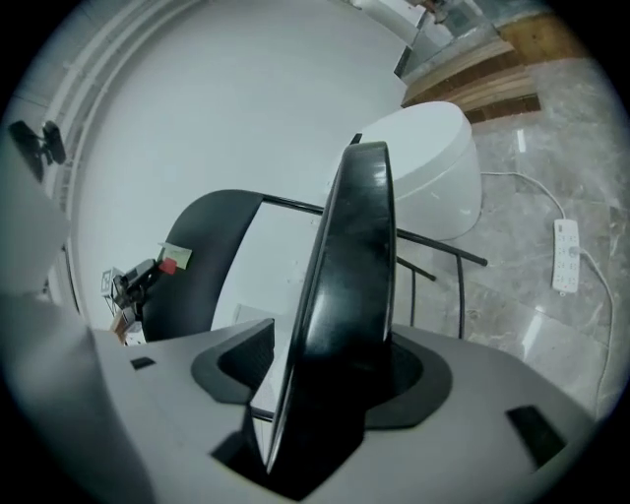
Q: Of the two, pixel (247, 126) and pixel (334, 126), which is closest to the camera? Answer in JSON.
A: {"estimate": "pixel (247, 126)"}
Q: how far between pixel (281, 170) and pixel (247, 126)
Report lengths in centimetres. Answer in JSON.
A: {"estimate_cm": 35.5}
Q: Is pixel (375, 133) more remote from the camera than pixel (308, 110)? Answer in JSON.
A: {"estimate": false}
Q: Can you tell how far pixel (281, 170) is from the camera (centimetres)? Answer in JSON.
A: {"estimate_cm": 81.5}
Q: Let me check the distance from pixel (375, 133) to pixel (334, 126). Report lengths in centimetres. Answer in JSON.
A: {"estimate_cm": 49.7}
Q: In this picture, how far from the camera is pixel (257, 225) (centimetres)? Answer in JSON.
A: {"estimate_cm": 85.2}
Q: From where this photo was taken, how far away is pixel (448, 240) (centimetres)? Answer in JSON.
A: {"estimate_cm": 56.1}
